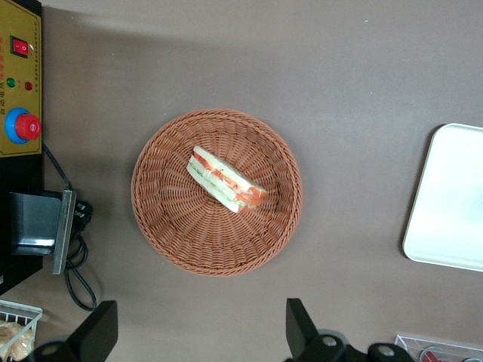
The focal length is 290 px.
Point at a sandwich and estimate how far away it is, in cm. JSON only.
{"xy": [224, 179], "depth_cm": 45.5}
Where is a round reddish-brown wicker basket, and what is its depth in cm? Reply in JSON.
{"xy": [163, 226], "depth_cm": 53.6}
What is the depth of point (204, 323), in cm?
59.8
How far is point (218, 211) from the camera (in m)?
0.545
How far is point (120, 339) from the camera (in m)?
0.607
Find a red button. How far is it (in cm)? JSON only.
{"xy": [19, 124], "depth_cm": 45.0}
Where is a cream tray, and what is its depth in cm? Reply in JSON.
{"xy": [453, 204], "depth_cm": 54.7}
